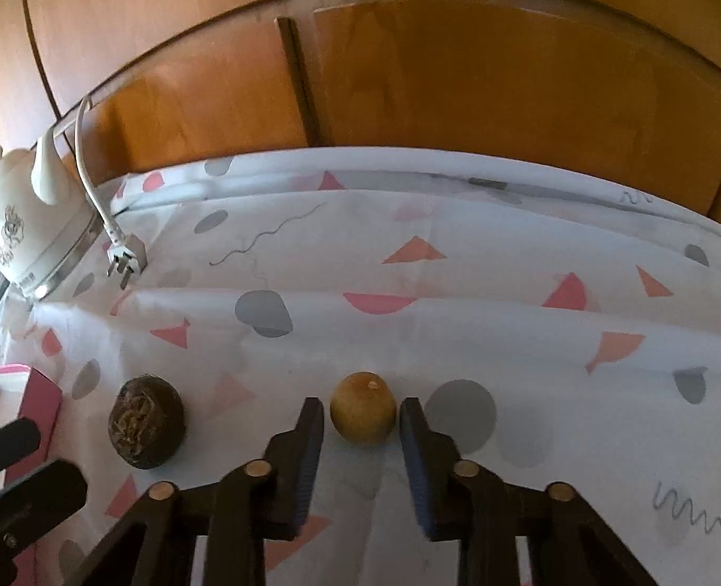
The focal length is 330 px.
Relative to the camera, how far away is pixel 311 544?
9.3 cm

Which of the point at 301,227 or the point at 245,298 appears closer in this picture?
the point at 245,298

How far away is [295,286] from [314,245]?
0.032 meters

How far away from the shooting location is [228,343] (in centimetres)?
15.2

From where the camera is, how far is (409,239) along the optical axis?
0.190 metres

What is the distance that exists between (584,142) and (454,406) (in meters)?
0.219

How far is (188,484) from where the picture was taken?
10.9 cm

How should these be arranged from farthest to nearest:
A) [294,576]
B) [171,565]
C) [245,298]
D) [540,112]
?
[540,112] → [245,298] → [294,576] → [171,565]

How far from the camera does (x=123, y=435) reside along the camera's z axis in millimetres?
104

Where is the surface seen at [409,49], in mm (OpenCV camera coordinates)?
(34, -171, 179)

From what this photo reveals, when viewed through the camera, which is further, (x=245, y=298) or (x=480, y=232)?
(x=480, y=232)

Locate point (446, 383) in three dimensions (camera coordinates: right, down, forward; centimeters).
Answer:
(3.6, 3.7, 12.9)

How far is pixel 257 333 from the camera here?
0.499 feet

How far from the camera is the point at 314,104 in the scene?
0.750ft

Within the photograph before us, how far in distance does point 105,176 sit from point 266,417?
1.372ft

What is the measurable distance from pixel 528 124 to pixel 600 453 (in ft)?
0.709

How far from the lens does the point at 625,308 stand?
14.0 centimetres

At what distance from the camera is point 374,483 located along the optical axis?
0.356 feet

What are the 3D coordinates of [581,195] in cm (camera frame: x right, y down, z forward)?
(16.4, -7.7, 19.5)

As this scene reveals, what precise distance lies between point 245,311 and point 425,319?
0.085 meters

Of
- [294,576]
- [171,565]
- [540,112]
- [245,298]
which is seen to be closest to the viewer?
[171,565]

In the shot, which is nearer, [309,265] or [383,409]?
[383,409]

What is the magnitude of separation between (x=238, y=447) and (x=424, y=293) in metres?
0.115
